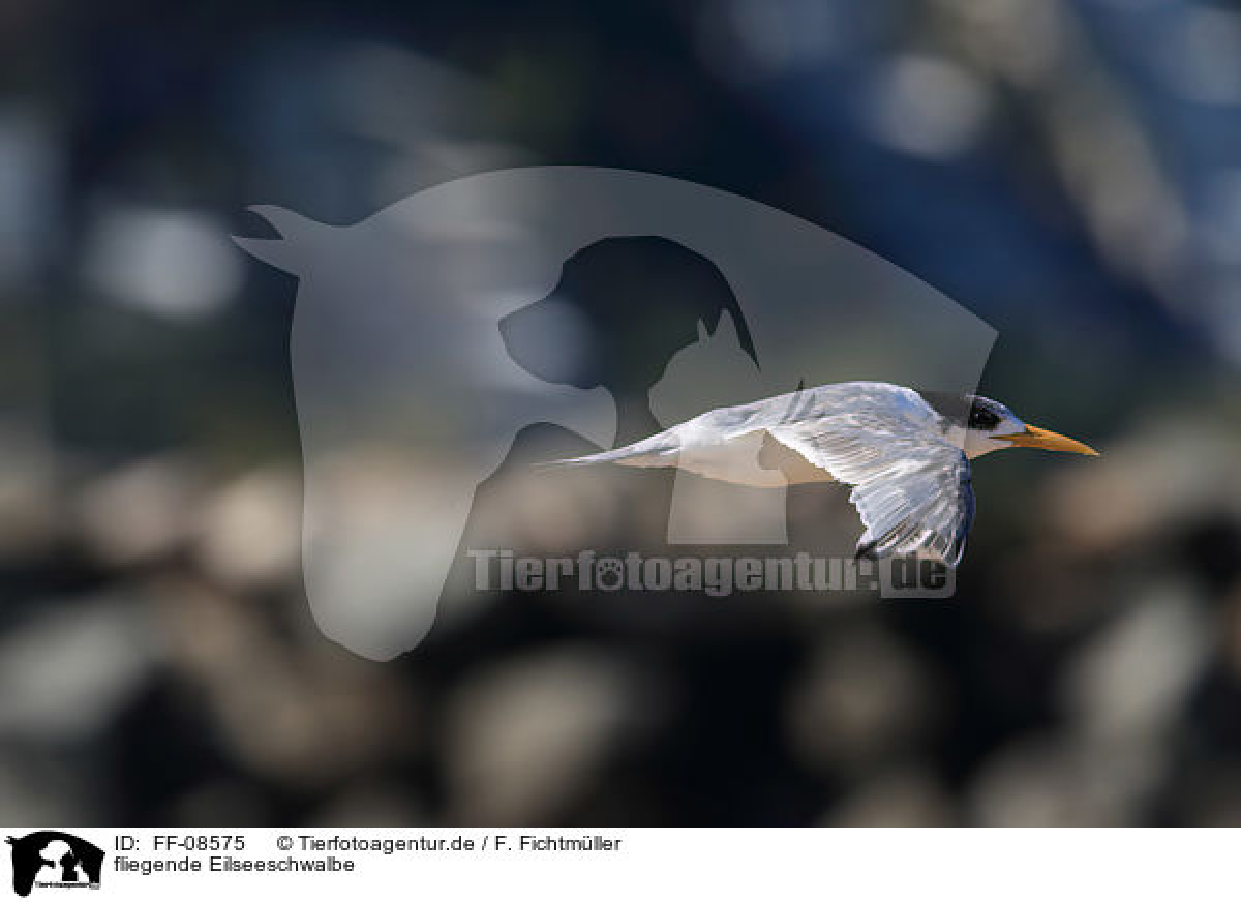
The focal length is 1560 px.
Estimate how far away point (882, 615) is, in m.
1.625
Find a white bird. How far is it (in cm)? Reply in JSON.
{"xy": [857, 454], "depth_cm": 116.5}
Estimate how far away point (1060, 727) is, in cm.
166.2
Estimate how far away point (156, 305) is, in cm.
158.2
